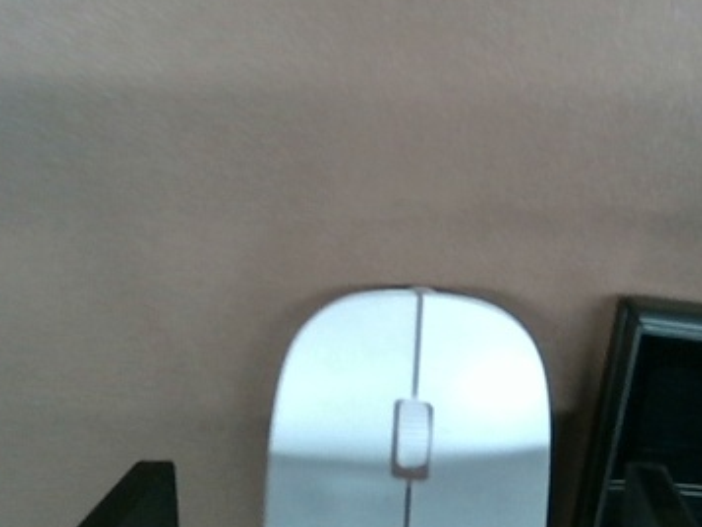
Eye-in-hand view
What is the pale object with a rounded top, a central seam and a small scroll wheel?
It is a computer mouse.
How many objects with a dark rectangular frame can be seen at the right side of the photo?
There is one object with a dark rectangular frame.
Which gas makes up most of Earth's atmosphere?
Nitrogen
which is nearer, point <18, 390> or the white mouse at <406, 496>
The white mouse at <406, 496>.
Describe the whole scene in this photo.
A white computer mouse lies on a plain brownish surface, partly cut off by the bottom of the photo. To its right is part of a dark object with a rectangular frame. Dark gripper tips poke in along the bottom edge.
